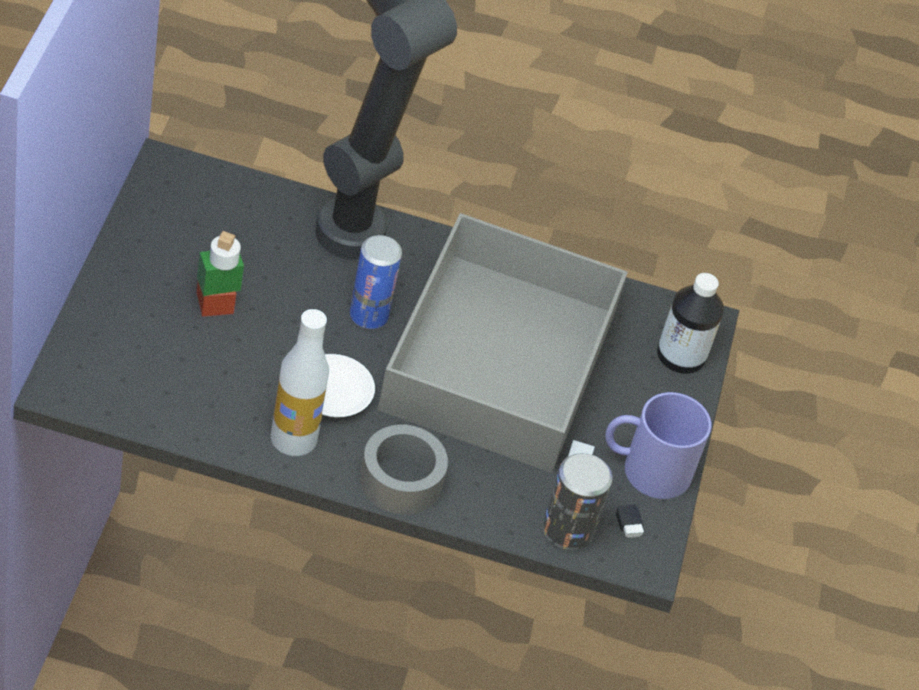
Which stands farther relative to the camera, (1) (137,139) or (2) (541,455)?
(1) (137,139)

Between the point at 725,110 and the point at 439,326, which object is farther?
the point at 725,110

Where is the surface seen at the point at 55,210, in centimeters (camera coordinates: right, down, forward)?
(-49.6, -16.5, 291.3)

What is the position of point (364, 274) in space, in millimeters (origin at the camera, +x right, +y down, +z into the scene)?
(-124, -92, 3095)

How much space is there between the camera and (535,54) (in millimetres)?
4852

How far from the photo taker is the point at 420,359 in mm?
3145

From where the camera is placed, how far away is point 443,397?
302.3 centimetres

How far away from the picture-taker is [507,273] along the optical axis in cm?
326.6

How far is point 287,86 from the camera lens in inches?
184.06

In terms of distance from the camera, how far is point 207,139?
4.545 metres

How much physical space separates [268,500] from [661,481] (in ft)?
3.747

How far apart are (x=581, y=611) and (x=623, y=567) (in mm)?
999

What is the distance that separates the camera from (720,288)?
450.1 centimetres

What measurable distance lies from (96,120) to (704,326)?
0.835 meters

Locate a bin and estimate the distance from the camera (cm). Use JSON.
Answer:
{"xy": [502, 342], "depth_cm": 318.8}

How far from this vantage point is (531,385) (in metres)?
3.147

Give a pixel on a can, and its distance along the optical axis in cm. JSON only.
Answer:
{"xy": [375, 281], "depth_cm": 309.4}

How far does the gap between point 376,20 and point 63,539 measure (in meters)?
1.087

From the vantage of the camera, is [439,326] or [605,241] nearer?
[439,326]
